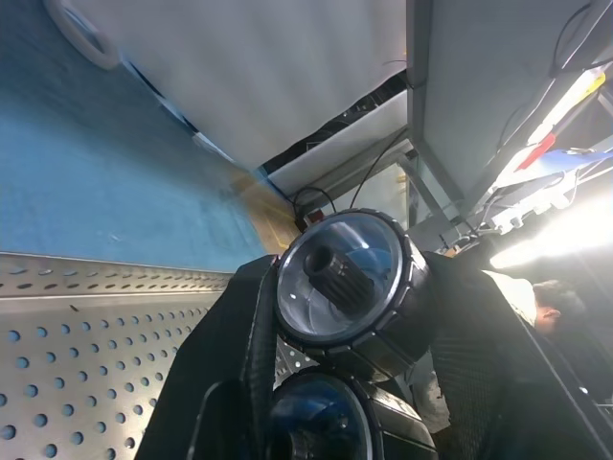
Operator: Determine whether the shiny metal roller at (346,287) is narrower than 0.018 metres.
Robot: No.
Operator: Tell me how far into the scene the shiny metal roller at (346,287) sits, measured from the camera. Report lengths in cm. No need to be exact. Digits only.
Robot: 8
